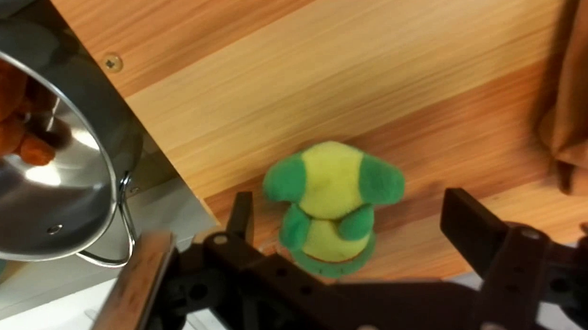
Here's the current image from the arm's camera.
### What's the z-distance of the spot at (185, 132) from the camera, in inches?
6.2

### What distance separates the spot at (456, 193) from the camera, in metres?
0.147

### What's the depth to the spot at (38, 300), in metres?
0.216

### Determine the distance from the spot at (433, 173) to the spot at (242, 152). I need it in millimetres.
90

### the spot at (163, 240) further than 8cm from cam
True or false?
True.

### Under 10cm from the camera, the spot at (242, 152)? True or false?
False.

